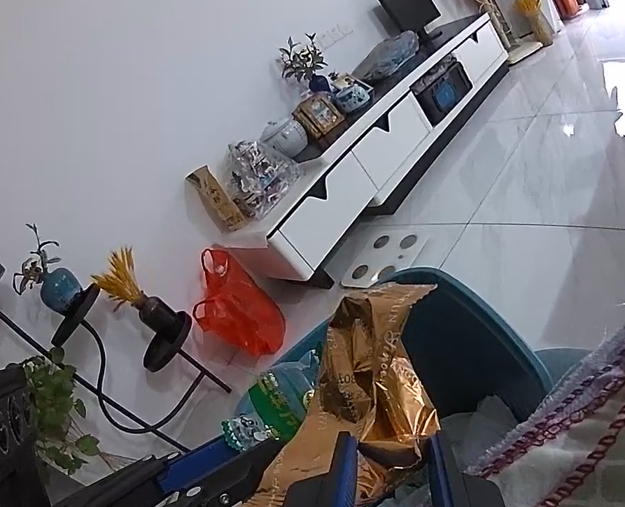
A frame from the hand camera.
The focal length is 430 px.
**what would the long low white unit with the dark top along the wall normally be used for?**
holding a TV and storing things

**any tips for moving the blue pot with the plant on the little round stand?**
keep it upright and grip it gently

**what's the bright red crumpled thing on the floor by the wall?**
It's a red plastic carrier bag.

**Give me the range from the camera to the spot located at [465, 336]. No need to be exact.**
26 centimeters

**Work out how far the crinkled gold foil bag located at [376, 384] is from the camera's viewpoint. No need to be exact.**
13 centimeters

